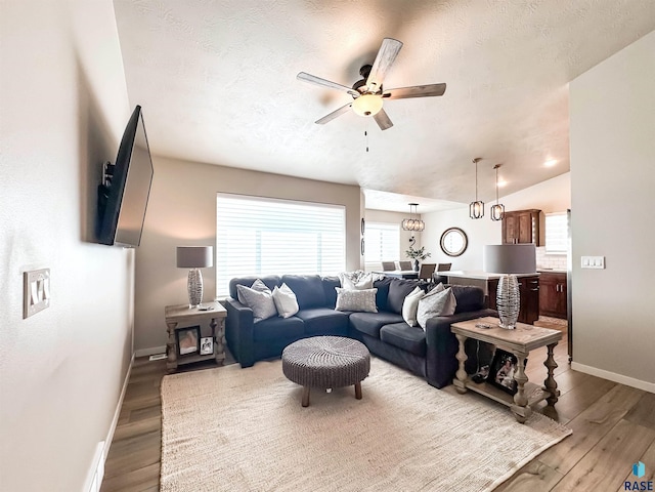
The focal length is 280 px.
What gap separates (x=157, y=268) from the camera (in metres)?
3.63

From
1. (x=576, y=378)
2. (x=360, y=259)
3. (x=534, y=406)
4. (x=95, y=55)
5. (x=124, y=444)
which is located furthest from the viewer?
(x=360, y=259)

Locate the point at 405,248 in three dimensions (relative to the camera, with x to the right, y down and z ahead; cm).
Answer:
(260, 9, 939)

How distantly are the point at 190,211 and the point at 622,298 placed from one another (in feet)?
16.3

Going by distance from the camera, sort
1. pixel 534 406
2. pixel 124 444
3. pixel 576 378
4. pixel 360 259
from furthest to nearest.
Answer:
pixel 360 259 → pixel 576 378 → pixel 534 406 → pixel 124 444

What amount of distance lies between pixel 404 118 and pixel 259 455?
3.55m

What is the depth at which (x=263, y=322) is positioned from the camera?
3295 millimetres

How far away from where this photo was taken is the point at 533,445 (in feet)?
6.08

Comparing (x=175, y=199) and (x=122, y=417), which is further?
(x=175, y=199)

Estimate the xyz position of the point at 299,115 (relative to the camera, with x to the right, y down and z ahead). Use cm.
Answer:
(-31, -145, 314)

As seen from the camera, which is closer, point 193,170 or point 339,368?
point 339,368

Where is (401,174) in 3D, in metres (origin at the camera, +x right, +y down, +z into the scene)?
(1.31, -1.26, 5.00)

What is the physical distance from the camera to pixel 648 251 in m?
2.60

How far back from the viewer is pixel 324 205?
4.95m

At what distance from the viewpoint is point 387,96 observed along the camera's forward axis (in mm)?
2328

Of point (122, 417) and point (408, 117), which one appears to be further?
point (408, 117)

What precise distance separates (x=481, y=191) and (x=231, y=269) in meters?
5.51

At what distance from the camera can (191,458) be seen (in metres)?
1.77

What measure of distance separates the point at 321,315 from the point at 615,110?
377 centimetres

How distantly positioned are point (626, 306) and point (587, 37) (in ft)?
8.28

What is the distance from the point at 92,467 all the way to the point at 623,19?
4902 millimetres

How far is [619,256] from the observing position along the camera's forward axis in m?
2.79

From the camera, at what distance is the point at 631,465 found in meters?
1.68
